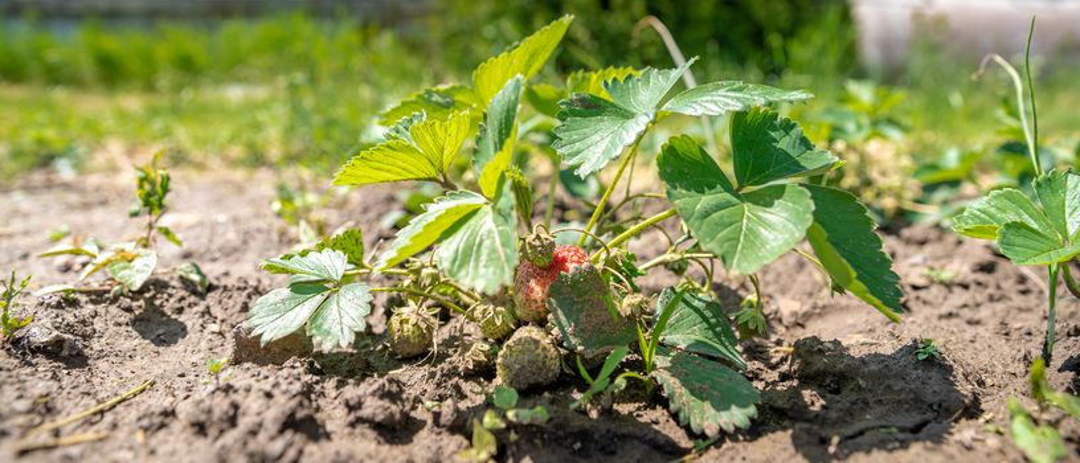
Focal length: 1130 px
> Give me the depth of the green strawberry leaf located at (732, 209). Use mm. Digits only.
386
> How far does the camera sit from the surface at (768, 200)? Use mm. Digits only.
386
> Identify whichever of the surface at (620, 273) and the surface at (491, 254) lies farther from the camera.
surface at (620, 273)
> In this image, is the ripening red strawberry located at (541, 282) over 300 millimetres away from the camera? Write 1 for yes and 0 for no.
1
